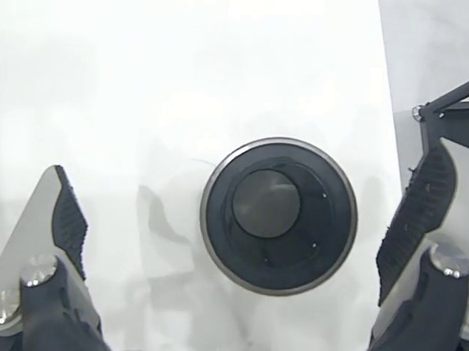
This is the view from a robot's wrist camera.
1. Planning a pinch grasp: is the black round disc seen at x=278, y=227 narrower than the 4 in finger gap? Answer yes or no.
Yes.
